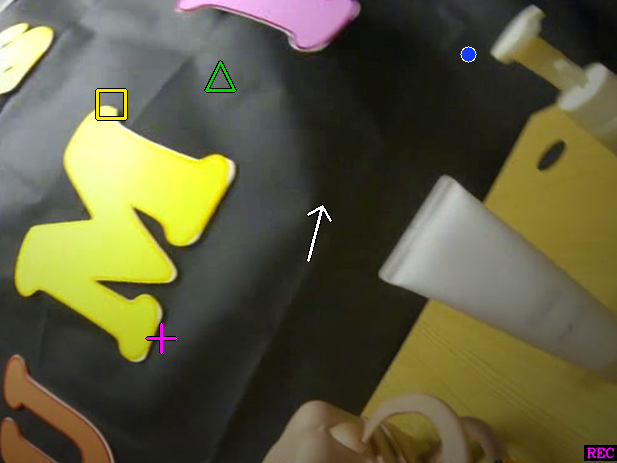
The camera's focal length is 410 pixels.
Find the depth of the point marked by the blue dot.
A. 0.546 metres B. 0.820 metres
A
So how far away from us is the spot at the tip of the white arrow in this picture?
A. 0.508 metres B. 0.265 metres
A
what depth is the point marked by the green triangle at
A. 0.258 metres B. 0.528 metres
B
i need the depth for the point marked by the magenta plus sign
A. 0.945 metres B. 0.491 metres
B
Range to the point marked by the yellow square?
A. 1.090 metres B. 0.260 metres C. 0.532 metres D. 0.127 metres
C
